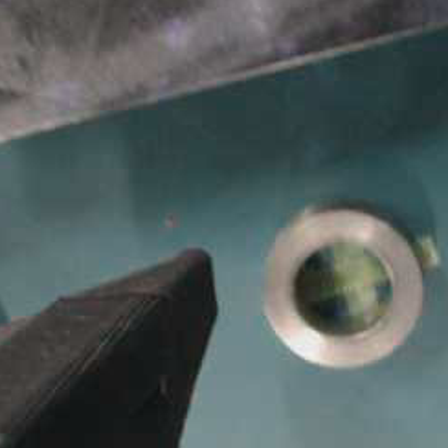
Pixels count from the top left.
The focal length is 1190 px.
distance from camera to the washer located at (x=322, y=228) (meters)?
0.183

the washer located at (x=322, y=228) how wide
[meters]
0.025

